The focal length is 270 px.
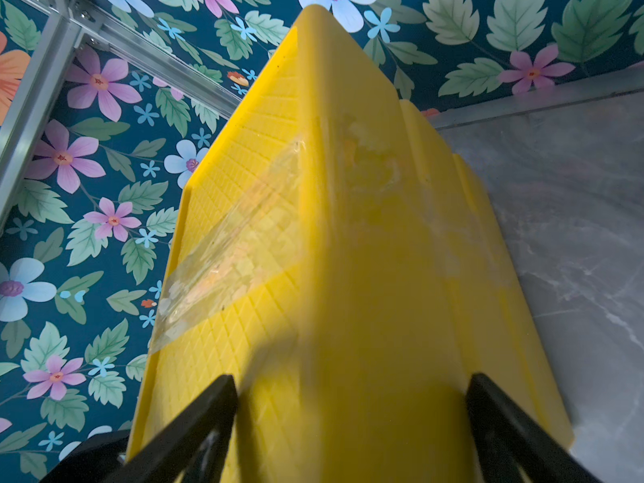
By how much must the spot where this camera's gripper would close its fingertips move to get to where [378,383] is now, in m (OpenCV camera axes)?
(0.007, -0.013, -0.023)

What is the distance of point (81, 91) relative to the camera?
446 mm

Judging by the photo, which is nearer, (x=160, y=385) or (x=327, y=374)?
(x=327, y=374)

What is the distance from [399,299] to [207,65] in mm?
496

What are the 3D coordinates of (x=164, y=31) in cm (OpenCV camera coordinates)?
(-22.5, -28.3, 40.4)

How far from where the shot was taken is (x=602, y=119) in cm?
20.6

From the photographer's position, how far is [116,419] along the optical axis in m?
0.537

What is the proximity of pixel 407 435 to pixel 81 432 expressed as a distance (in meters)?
0.671

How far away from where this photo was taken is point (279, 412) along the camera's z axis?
3.00 inches

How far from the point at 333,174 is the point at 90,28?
21.11 inches

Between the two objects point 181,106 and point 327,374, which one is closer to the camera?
point 327,374

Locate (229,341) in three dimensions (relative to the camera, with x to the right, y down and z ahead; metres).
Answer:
(-0.035, 0.036, 0.110)

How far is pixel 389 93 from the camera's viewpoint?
143 mm

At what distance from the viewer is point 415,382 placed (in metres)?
0.082

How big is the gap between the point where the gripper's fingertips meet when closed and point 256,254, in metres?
0.057

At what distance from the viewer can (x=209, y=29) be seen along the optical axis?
1.179 ft

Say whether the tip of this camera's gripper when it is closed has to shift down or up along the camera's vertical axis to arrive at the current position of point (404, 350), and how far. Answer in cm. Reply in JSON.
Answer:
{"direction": "up", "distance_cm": 1.7}

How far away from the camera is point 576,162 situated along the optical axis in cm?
21.3

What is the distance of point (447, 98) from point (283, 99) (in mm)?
269

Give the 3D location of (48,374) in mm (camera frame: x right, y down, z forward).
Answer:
(-434, 197, 478)

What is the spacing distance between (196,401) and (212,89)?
1.759 feet

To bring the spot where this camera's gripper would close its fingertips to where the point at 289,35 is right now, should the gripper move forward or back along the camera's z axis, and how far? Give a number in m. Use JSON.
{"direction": "forward", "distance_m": 0.035}

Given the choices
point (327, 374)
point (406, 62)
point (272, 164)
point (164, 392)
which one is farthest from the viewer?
point (406, 62)

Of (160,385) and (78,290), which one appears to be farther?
(78,290)

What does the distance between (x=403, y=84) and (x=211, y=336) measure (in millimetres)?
323

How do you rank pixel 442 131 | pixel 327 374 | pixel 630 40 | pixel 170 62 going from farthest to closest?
1. pixel 170 62
2. pixel 442 131
3. pixel 630 40
4. pixel 327 374

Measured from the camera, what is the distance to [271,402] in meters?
0.080
